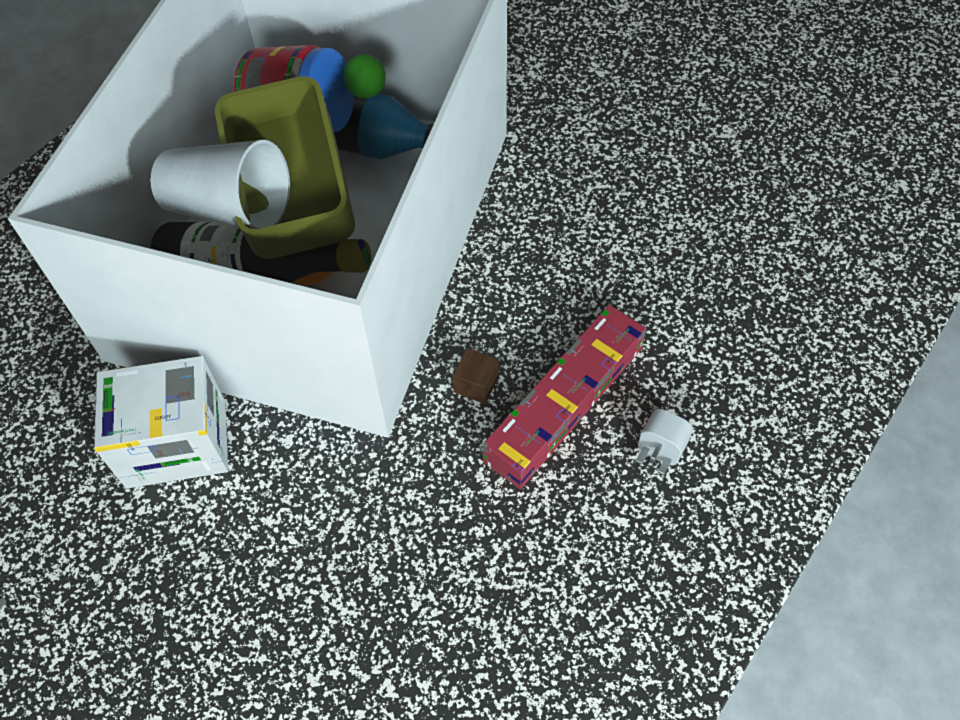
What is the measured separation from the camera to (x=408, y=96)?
110.8 cm

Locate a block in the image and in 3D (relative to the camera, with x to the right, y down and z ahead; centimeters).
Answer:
[476, 375], at (-0.3, 1.4, 91.9)

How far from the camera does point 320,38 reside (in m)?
1.073

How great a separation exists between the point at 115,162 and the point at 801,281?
0.680 meters

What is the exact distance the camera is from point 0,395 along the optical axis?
3.135ft

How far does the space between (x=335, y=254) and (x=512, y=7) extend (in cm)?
52.5

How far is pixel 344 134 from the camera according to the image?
105.8cm

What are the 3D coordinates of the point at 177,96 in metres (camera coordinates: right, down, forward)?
(-0.301, -0.262, 0.979)

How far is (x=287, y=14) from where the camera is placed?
1.057 m

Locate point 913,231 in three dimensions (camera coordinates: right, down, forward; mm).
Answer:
(458, -136, 1039)

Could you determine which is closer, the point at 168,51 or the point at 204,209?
the point at 204,209

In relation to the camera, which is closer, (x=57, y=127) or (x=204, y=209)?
(x=204, y=209)

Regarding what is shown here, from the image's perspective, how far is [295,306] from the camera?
2.513 feet

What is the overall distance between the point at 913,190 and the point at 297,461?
28.16 inches

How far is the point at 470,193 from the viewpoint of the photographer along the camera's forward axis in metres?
1.012

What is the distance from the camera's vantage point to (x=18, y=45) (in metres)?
2.130

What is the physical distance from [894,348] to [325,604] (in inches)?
23.45

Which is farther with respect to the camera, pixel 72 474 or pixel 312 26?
pixel 312 26

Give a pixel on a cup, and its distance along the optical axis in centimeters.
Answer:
(216,179), 82.9 centimeters
